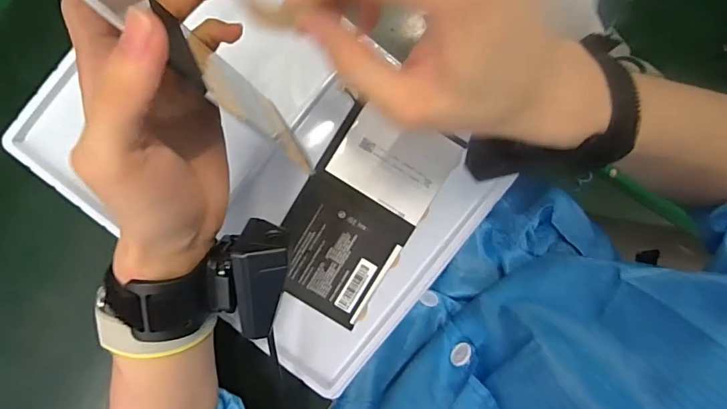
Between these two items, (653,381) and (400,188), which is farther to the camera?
(400,188)

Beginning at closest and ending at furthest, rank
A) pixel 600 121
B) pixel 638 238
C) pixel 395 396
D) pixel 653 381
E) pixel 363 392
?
pixel 600 121 → pixel 653 381 → pixel 395 396 → pixel 363 392 → pixel 638 238

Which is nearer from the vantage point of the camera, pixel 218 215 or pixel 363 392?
pixel 218 215

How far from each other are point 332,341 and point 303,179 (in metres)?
0.13

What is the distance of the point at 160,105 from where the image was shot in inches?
8.98

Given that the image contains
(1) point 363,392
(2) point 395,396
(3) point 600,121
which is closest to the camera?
(3) point 600,121

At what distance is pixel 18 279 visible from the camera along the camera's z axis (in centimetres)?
37.3

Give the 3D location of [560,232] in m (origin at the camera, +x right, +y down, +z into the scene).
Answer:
(0.193, 0.027, 0.443)

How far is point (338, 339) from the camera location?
0.36 meters

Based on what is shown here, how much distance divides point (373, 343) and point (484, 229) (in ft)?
0.56

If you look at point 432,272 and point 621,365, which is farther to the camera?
point 432,272

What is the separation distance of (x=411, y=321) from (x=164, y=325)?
0.28 m

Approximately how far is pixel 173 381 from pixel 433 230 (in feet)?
0.69

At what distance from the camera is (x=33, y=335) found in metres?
0.38

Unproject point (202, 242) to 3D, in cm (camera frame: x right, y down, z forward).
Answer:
(-8.5, 2.0, 24.0)

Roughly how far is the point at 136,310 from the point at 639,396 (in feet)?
0.86

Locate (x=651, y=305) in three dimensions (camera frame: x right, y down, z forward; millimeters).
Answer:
(174, 61, 274)

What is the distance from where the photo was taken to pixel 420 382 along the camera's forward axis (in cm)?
37.9

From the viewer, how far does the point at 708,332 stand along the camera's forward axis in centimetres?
24.0

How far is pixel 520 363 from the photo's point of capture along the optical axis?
292 millimetres

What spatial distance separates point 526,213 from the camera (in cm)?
42.9

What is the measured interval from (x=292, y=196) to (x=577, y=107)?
21.1cm

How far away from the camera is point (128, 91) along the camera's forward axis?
0.526ft
